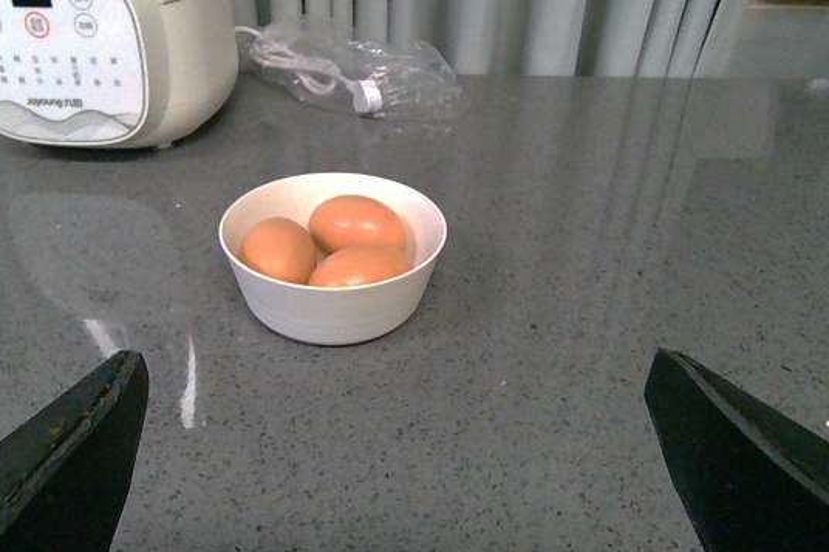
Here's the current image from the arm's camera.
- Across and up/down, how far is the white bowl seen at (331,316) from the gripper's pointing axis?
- 0.010 meters left, then 0.109 meters down
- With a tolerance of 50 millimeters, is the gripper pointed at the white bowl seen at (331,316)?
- No
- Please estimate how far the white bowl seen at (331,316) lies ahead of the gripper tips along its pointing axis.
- 0.153 meters
